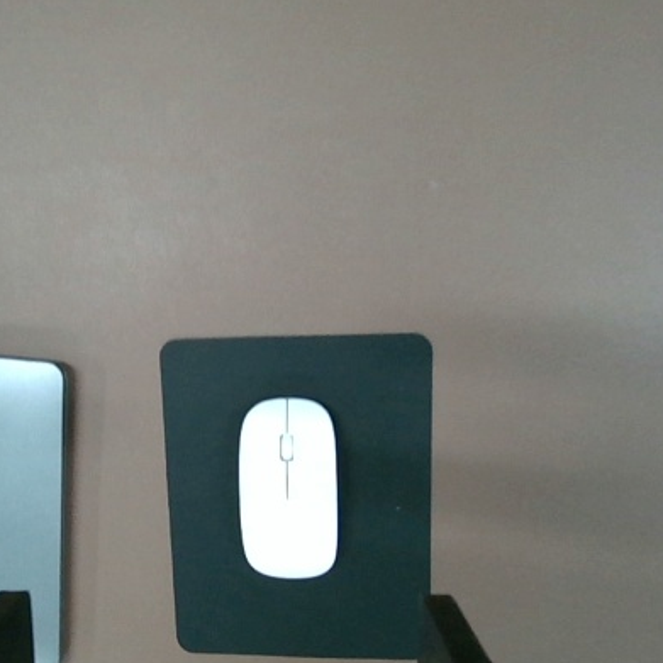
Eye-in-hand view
delta to the white mouse (gripper frame):
right 21 mm, up 8 mm, forward 224 mm
